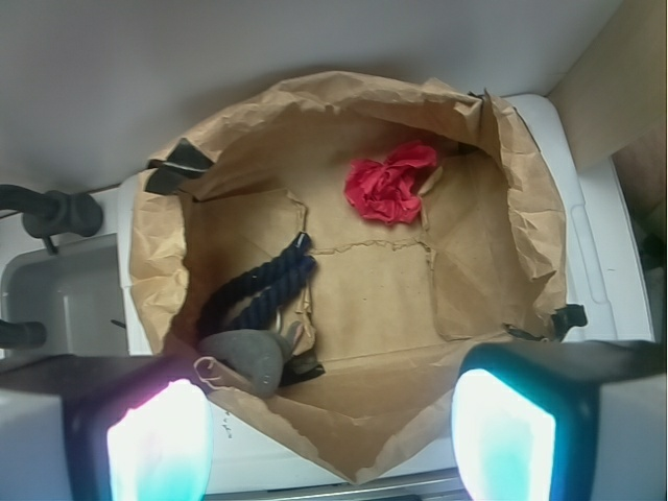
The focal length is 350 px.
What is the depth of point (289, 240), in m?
0.29
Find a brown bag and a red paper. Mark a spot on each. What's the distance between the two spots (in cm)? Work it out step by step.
Brown bag: at (400, 297), depth ≈ 28.1 cm
Red paper: at (379, 187), depth ≈ 25.8 cm
Difference across the image ≈ 8.8 cm
Depth difference = 28.1 − 25.8 = 2.3 cm
Total distance = √(difference across the image² + depth difference²) = √(8.8² + 2.3²) = 9.1 cm
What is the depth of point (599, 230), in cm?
27.0
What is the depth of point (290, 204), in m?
0.30
